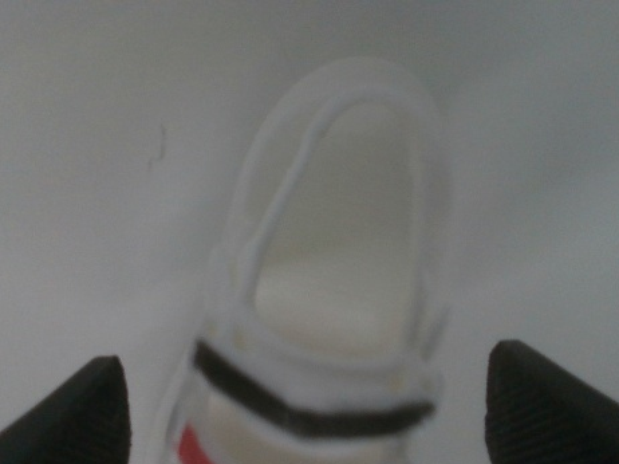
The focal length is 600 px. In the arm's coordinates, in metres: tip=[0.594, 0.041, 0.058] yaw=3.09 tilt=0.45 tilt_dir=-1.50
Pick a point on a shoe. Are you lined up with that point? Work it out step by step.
Shoe: pixel (328, 295)
Where the gripper would land: (315, 390)
Error right in the image ~ 0.003 m
Error up in the image ~ 0.018 m
Image right, in the arm's axes = (cos(yaw), sin(yaw)) = (cos(3.09), sin(3.09)) = (-0.999, 0.052)
Image up, in the arm's axes = (-sin(yaw), cos(yaw)) = (-0.052, -0.999)
Move = error right * image right + error up * image up = 0.003 * (-0.999, 0.052) + 0.018 * (-0.052, -0.999) = (-0.004, -0.018) m
New position = tip + move = (0.594, 0.041) + (-0.004, -0.018) = (0.590, 0.023) m
Length of the move = sqrt((-0.004)**2 + (-0.018)**2) = 0.018 m
Lined up (within 0.02 m)? 0.018 < 0.02, so yes
